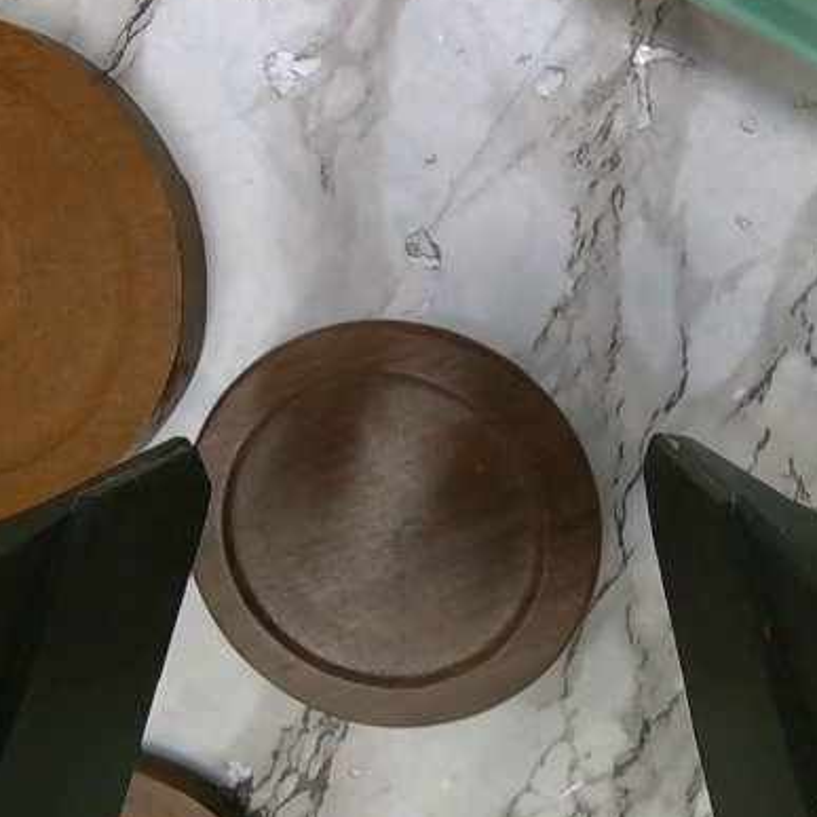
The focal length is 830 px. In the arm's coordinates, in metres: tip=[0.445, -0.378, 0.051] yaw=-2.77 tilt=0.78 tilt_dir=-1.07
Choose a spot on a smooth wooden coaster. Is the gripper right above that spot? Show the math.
Smooth wooden coaster: at (402, 549)
Where the gripper would land: (441, 430)
Error right in the image ~ -0.009 m
Error up in the image ~ -0.026 m
Image right, in the arm's axes = (cos(yaw), sin(yaw)) = (cos(-2.77), sin(-2.77)) = (-0.932, -0.363)
Image up, in the arm's axes = (-sin(yaw), cos(yaw)) = (0.363, -0.932)
Move = error right * image right + error up * image up = -0.009 * (-0.932, -0.363) + (-0.026) * (0.363, -0.932) = (-0.001, 0.027) m
Target = tip + move = (0.445, -0.378) + (-0.001, 0.027) = (0.444, -0.351) m
Distance to move = sqrt((-0.001)**2 + 0.027**2) = 0.027 m
Lined up (within 0.02 m)? 0.027 >= 0.02, so no
